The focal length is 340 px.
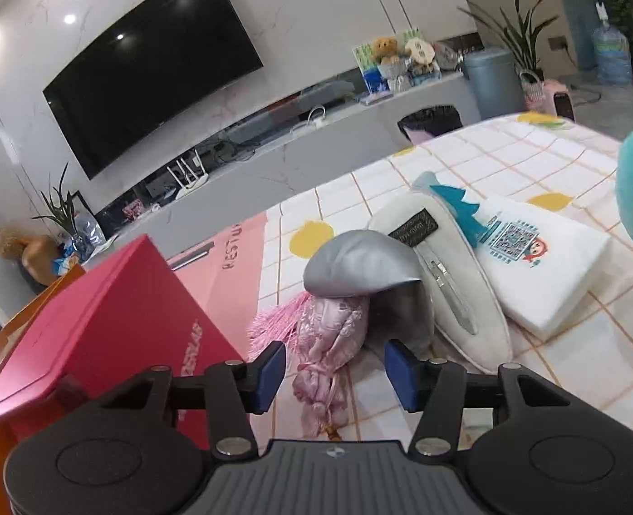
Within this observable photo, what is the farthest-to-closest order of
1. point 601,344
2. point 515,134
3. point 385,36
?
point 385,36
point 515,134
point 601,344

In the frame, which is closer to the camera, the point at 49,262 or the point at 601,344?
the point at 601,344

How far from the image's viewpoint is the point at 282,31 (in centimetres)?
141.4

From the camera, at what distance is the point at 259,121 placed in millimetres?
1670

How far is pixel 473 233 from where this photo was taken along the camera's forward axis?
0.597 feet

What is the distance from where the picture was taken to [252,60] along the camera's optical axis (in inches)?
55.16

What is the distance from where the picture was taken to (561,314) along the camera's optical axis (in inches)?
5.09

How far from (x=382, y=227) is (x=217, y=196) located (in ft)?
4.957

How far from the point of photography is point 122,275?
0.441 ft

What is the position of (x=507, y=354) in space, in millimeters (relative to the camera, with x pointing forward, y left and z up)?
(127, -83, -42)

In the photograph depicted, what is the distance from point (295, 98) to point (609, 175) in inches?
65.42

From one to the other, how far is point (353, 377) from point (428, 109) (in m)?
1.333

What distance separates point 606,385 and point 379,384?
0.116 meters

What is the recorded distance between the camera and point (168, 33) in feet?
4.193

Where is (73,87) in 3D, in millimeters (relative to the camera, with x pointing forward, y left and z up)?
(1332, 1355, 941)

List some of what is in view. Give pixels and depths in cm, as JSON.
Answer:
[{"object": "QR code", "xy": [514, 240], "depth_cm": 16.7}, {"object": "TV", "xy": [152, 64], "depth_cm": 135.2}, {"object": "silver-grey soft pouch", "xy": [360, 266], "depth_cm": 15.3}, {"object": "checked lemon tablecloth", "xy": [560, 155], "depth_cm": 25.0}, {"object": "pink sheet", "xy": [229, 273], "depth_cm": 34.7}, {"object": "white hair-clip-shaped plush", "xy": [447, 273], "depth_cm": 17.2}]

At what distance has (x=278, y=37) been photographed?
1.430 meters

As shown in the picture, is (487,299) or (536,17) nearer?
(487,299)
